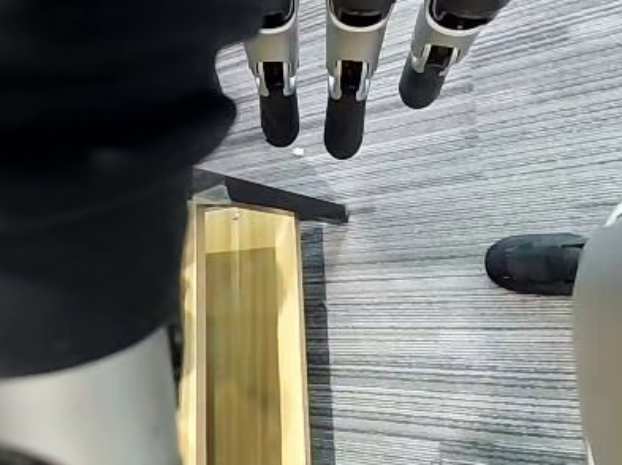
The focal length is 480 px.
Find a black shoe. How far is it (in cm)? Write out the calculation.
Pixel: (538, 263)
Edges: (536, 234), (536, 293)
Size in the image = 293 - 234 = 59 px
Real size ≈ 6.2 cm
Distance = focal length × real size / size in the image = 480 × 6.2 / 59 = 50.4 cm
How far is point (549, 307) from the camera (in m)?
0.512
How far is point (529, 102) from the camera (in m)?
0.550
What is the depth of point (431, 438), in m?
0.554
